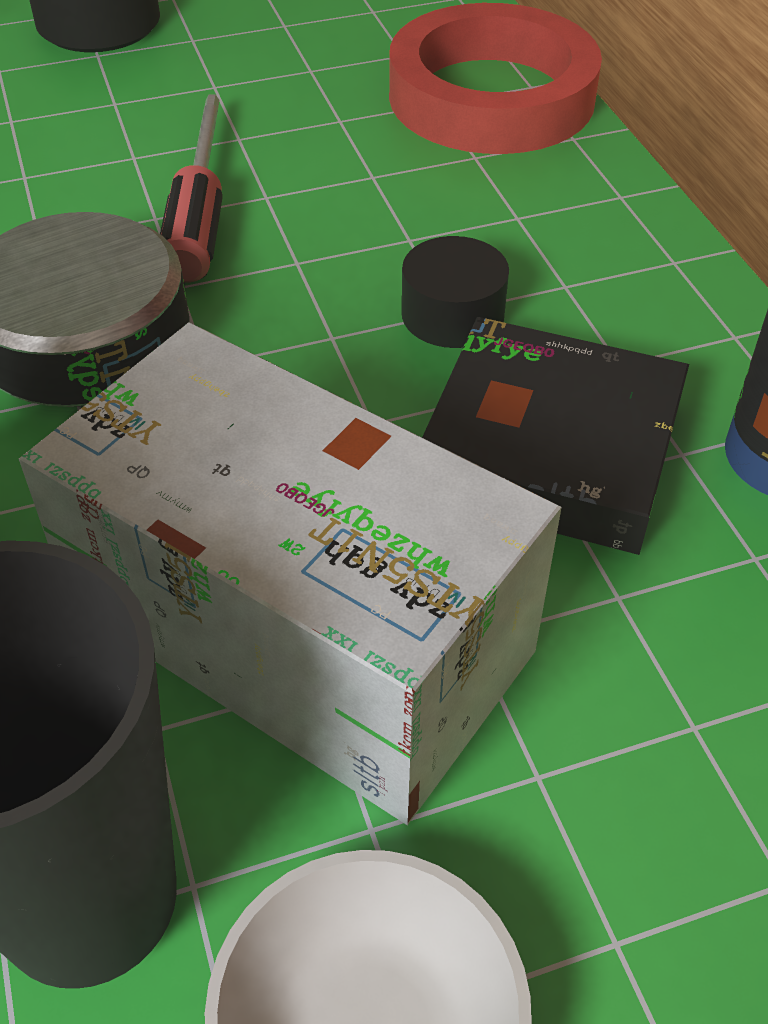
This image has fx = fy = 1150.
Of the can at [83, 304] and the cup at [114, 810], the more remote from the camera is the can.
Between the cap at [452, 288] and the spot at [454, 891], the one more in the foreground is the spot at [454, 891].
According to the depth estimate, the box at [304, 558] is 303 mm from the camera.
